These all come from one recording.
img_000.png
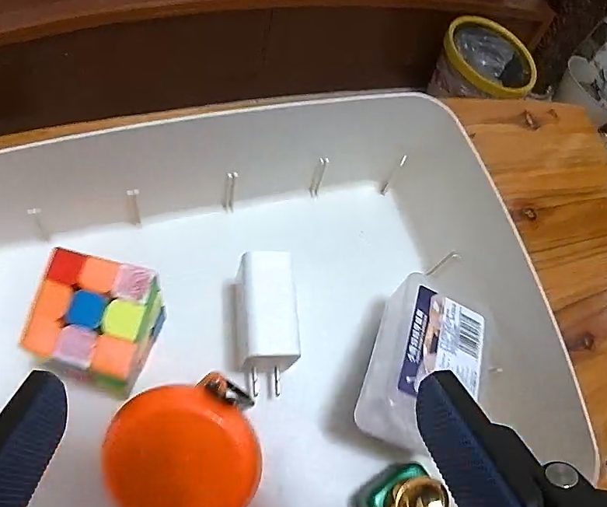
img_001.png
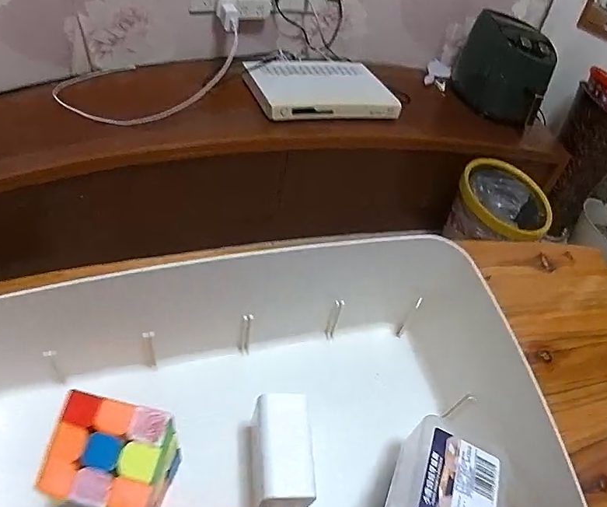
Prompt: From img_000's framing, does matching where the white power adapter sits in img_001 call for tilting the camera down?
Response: no

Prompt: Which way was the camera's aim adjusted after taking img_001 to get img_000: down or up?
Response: down

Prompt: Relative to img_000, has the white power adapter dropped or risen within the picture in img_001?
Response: dropped

